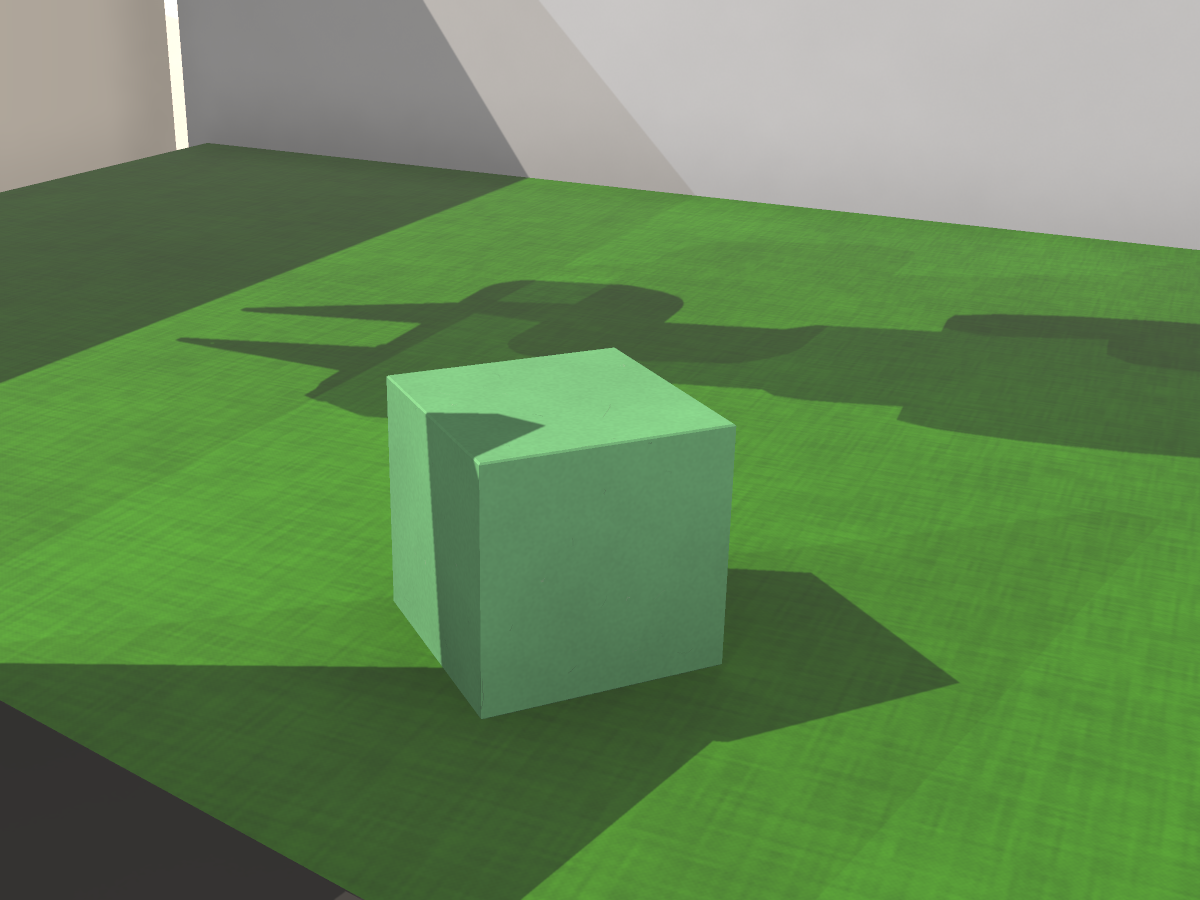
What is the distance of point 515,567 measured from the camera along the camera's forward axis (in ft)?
0.786

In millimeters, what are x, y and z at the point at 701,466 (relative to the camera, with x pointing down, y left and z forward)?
(3, -17, 249)

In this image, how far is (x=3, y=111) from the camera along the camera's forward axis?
2.197 feet

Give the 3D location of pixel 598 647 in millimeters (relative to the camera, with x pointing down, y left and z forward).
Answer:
(34, 0, 253)

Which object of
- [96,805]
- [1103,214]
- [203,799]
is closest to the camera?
[96,805]

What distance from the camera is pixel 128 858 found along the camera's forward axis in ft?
0.630

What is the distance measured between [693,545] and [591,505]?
0.023 meters

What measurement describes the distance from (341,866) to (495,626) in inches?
1.90

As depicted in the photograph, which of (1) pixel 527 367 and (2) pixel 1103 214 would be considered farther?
(2) pixel 1103 214

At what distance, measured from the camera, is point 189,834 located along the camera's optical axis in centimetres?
19.7

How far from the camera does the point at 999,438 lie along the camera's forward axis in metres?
0.378

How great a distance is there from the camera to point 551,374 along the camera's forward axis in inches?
10.69

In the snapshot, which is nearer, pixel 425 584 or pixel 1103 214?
pixel 425 584

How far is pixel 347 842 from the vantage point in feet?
0.708

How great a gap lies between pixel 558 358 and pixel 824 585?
0.236 ft

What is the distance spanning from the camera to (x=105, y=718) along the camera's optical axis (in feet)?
0.805

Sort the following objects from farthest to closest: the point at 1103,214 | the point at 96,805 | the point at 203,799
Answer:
1. the point at 1103,214
2. the point at 203,799
3. the point at 96,805

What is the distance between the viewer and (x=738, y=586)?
296mm

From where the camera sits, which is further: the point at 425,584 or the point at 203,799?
the point at 425,584

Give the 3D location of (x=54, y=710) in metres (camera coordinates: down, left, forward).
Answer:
(0.044, 0.092, 0.247)

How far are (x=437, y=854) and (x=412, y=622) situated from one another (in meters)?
0.069
